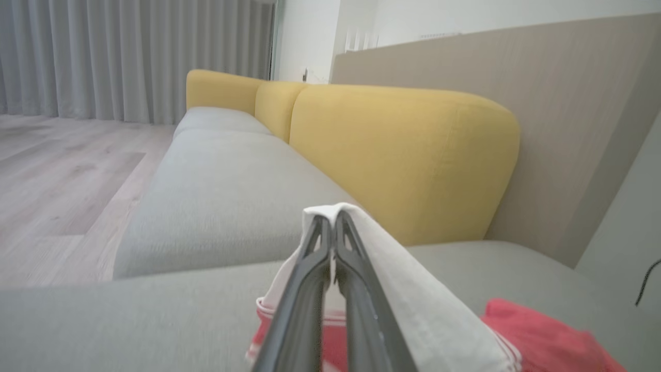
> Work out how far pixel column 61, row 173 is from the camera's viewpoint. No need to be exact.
The distance between the lens and pixel column 61, row 173 is 1.37 m.
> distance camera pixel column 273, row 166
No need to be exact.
The camera's distance to pixel column 273, row 166 comes out to 0.84 m.
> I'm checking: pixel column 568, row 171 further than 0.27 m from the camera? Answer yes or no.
Yes
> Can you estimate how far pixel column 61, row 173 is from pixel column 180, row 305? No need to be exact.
A straight line from pixel column 180, row 305 to pixel column 61, row 173 would be 1.79 m long.
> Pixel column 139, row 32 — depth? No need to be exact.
Along the camera's viewing axis, pixel column 139, row 32 is 2.70 m out.
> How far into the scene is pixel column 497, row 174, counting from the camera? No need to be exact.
The scene depth at pixel column 497, row 174 is 0.64 m.
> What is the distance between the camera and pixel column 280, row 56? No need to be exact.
Measured from the camera, pixel column 280, row 56 is 2.93 m away.
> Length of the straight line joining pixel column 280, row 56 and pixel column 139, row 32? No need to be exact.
Taking depth into account, pixel column 280, row 56 and pixel column 139, row 32 are 1.59 m apart.
